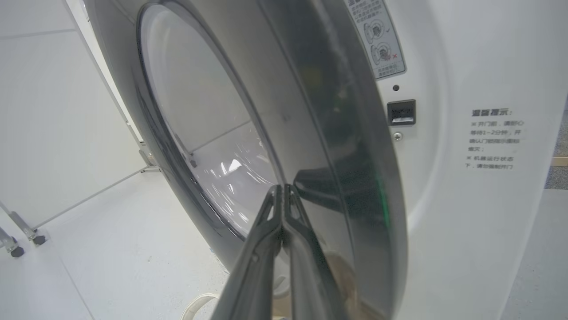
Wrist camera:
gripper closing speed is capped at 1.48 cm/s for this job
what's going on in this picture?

a dark gripper is up against the open round door of a white washing machine, with a pale floor and white panels off to the left.

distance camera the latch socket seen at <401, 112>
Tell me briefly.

Looking through the camera, the latch socket seen at <401, 112> is about 7.3 inches away.

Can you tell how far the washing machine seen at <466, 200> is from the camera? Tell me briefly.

The camera sees the washing machine seen at <466, 200> at a depth of 6.8 inches.

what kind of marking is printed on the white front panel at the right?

there are several lines of dark chinese text printed on it.

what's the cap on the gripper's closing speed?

1.48 cm/s

